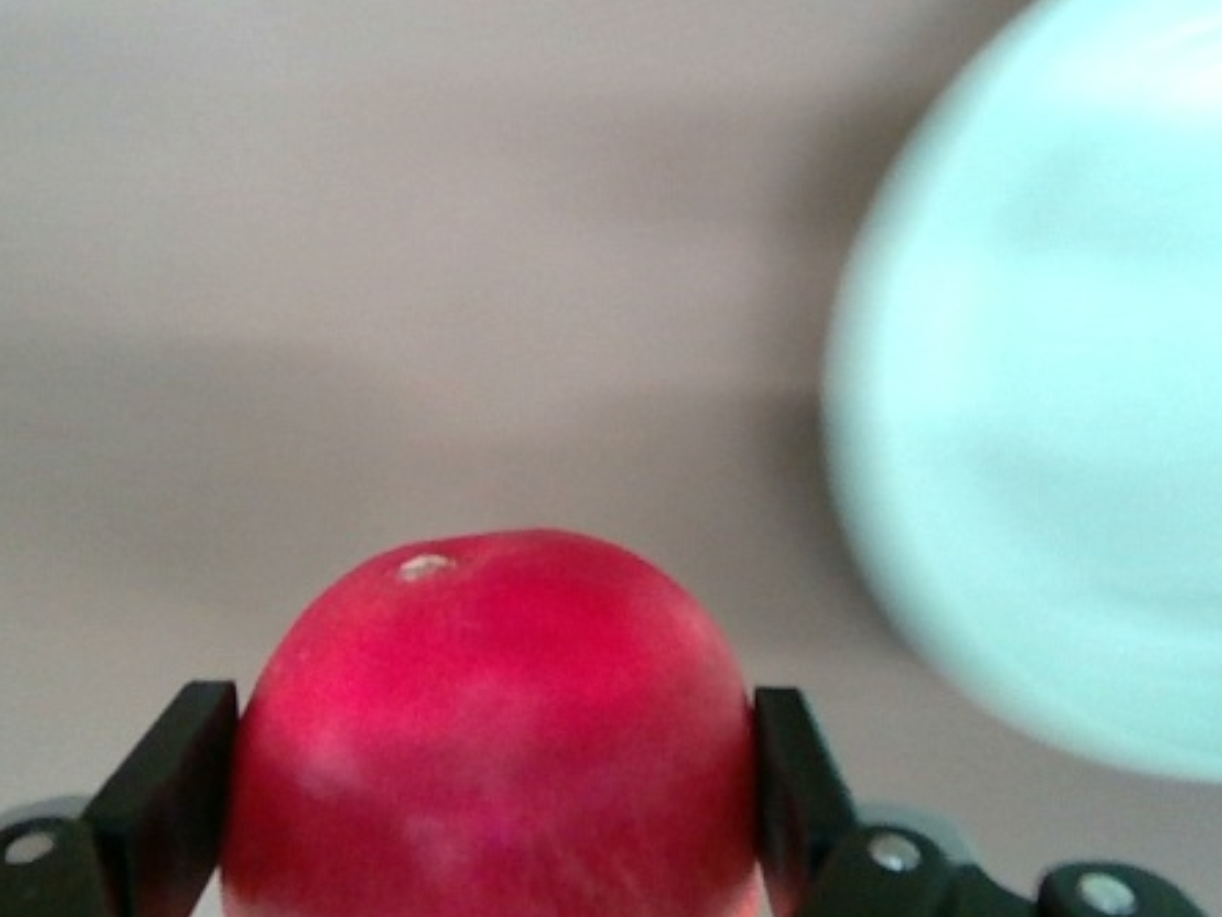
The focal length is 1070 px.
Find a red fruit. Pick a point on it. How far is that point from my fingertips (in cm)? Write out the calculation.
Where the fingertips would meet: pixel (502, 726), depth: about 16.4 cm
Red fruit: pixel (495, 775), depth: about 12.4 cm
Ahead = object depth - fingertip depth = 12.4 - 16.4 = -4.0 cm
Right of the fingertips: about 0.2 cm
Down from the fingertips: about -0.9 cm
Straight-line distance = sqrt(ahead^2 + right^2 + down^2) = sqrt((-4.0)^2 + 0.2^2 + (-0.9)^2) = 4.1 cm
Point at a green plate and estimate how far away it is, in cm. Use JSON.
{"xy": [1135, 347], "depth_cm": 25.8}
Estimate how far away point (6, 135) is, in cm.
26.9
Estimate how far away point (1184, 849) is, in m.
0.31
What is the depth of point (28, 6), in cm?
25.9
